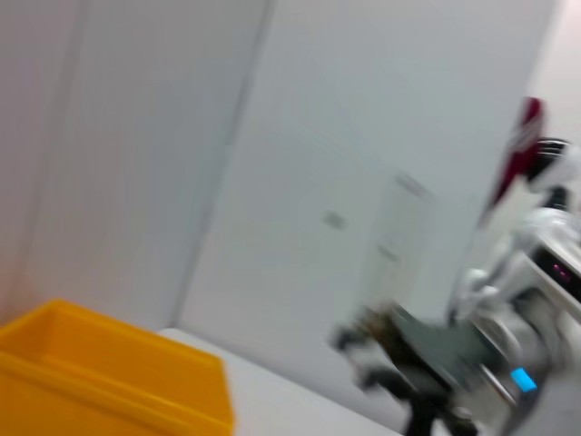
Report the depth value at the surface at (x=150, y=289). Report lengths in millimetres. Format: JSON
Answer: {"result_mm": 807}
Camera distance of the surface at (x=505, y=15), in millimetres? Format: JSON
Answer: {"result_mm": 820}
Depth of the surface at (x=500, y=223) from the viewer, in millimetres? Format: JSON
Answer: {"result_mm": 2470}
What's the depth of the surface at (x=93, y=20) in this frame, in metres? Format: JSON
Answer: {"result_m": 0.513}
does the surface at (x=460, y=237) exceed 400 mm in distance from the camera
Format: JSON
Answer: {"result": true}
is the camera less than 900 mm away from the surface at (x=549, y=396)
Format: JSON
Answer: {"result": false}
